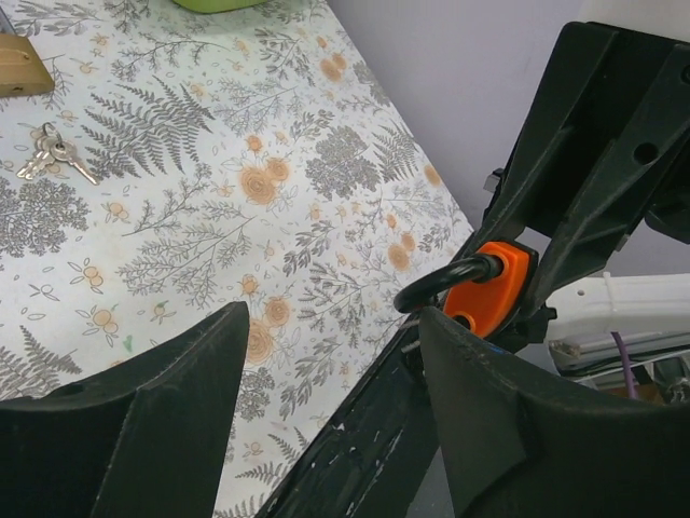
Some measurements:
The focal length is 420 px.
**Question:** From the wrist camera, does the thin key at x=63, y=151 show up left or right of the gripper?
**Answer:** Left

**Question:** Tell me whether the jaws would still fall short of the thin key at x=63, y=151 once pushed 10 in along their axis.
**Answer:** No

